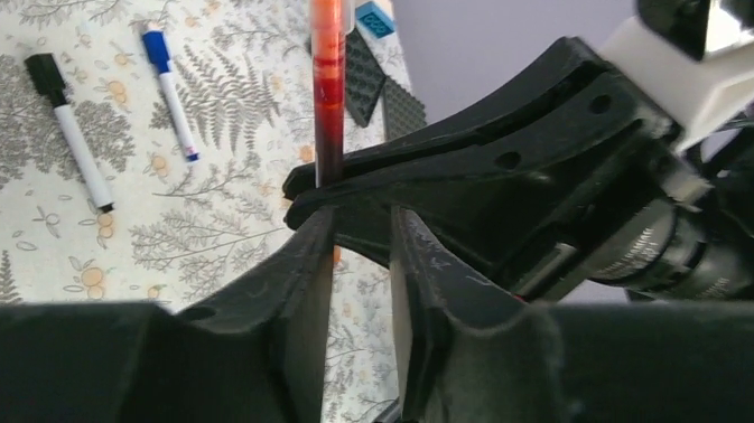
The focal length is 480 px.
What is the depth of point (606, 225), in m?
0.17
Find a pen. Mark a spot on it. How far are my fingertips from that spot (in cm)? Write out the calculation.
Where the fingertips would meet: pixel (363, 220), depth ≈ 14.9 cm
Pen: pixel (40, 64), depth ≈ 28.7 cm
Ahead = object depth - fingertip depth = 28.7 - 14.9 = 13.8 cm
Right of the fingertips ≈ -19.7 cm
Down from the fingertips ≈ -7.6 cm
Straight-line distance = √(ahead² + right² + down²) = √(13.8² + (-19.7)² + (-7.6)²) = 25.2 cm
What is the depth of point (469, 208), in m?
0.18
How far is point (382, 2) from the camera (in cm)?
72.7
